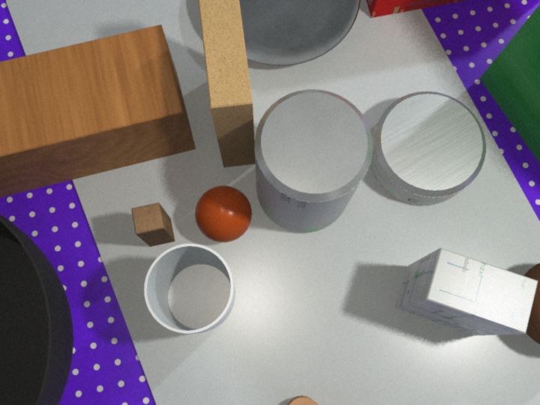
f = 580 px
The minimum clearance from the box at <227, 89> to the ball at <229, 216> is 2.2 centimeters.
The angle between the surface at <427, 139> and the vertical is 90°.
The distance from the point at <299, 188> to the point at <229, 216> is 8.3 centimeters.
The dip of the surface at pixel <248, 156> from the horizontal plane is 90°.
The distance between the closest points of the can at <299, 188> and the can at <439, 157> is 2.0 centimeters.
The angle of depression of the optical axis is 76°.
